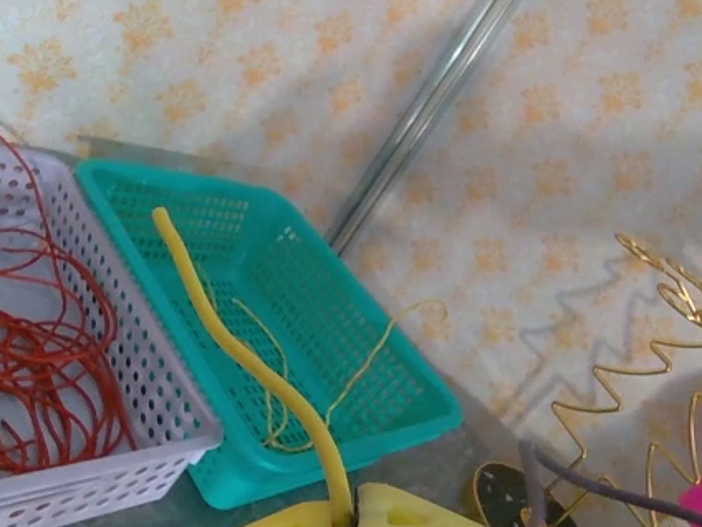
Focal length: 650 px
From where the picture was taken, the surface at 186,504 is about 47.9 cm away.
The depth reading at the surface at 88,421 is 48.7 cm.
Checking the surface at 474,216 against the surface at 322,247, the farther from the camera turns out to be the surface at 474,216.
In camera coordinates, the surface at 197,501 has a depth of 48.7 cm.
